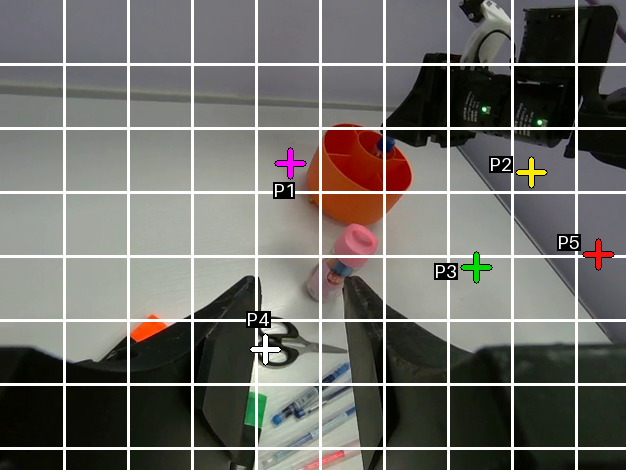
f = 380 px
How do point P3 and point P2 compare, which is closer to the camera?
point P3
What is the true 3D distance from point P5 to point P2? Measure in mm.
210
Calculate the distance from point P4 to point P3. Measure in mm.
420
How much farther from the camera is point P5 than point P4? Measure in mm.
308
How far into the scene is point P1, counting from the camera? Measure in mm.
639
